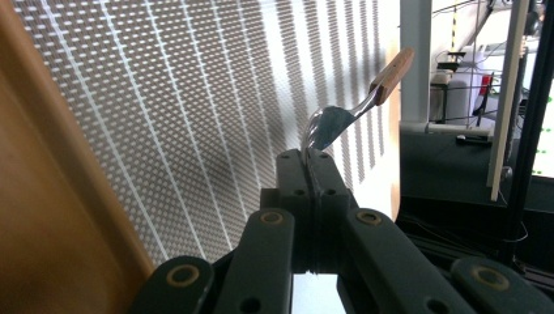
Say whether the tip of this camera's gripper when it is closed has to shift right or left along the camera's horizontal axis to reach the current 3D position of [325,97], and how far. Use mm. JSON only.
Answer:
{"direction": "right", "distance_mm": 20}

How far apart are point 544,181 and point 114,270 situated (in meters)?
1.684

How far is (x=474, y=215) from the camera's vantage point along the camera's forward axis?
48.29 inches

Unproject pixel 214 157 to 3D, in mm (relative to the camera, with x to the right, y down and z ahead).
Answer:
(-24, 0, 111)

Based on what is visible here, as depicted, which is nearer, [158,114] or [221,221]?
[158,114]

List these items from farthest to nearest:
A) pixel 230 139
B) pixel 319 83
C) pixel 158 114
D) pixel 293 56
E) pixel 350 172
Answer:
pixel 350 172
pixel 319 83
pixel 293 56
pixel 230 139
pixel 158 114

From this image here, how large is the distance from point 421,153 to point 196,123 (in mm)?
1588

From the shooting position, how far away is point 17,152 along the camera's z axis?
0.203 ft

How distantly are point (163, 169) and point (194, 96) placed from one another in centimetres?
2.7

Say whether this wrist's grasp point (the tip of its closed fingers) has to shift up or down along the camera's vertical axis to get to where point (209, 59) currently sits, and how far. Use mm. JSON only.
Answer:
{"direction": "up", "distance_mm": 41}

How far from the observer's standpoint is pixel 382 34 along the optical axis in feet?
0.709

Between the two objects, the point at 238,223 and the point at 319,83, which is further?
the point at 319,83

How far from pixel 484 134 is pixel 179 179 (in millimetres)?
1692

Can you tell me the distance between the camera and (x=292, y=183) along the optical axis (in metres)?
0.089

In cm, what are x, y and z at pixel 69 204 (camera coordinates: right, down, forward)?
(-5.2, 1.2, 7.0)

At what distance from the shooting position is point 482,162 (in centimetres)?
134.8

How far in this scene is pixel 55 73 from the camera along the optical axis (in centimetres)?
6.8

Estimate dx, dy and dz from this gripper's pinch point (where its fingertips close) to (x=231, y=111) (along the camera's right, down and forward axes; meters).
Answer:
(-0.027, -0.024, 0.001)

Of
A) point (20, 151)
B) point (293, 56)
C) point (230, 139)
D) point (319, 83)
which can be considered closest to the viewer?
point (20, 151)

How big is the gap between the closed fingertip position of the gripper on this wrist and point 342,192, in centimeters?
3.3

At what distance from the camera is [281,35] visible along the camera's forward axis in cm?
12.9

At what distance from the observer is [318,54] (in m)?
0.154

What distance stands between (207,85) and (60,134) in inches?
1.97

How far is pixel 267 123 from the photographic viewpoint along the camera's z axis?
0.131m

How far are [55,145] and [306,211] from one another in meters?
0.064

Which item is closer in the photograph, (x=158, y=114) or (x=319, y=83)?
(x=158, y=114)

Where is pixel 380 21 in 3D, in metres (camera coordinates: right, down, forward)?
(0.078, -0.100, 0.210)
